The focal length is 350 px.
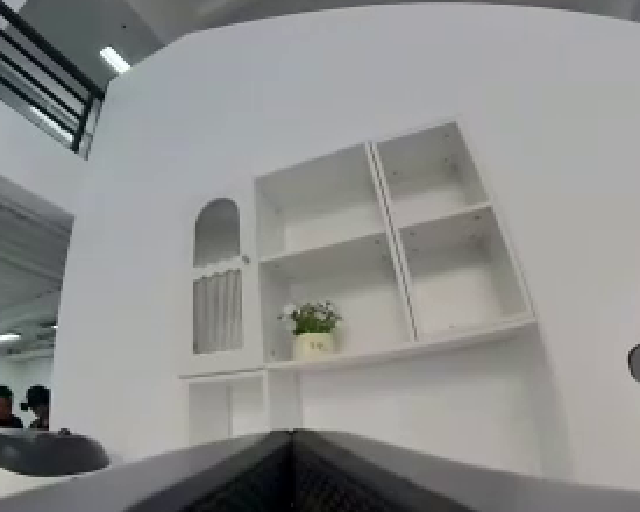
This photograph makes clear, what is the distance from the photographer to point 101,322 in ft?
4.978

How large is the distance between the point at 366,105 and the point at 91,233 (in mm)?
1648

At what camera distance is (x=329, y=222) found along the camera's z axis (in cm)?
130.4

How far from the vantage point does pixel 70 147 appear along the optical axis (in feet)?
7.184

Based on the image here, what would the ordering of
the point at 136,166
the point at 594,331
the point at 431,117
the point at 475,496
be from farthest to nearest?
the point at 136,166 → the point at 431,117 → the point at 594,331 → the point at 475,496

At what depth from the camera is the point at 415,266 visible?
113.7 cm

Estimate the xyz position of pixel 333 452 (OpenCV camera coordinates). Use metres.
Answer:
(0.005, 0.056, 0.092)

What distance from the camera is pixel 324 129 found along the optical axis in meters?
1.472

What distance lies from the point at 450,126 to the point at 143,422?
1571 millimetres

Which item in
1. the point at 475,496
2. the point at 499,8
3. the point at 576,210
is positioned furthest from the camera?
the point at 499,8

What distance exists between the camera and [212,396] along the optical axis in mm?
1070

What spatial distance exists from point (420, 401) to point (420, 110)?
108.3cm

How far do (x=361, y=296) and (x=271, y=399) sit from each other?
448 millimetres

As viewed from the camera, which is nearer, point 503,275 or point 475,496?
point 475,496

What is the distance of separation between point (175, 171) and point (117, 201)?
1.446ft

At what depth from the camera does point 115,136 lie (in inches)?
83.78

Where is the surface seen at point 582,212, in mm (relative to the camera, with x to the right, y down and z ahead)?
(853, -141, 1003)

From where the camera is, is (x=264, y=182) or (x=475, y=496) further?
(x=264, y=182)

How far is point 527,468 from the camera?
820 millimetres

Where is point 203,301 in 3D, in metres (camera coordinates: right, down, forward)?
(-0.359, 0.141, 1.044)

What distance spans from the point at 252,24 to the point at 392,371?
225.3 centimetres

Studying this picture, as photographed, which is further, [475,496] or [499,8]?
[499,8]

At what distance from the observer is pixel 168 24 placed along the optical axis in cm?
369.4
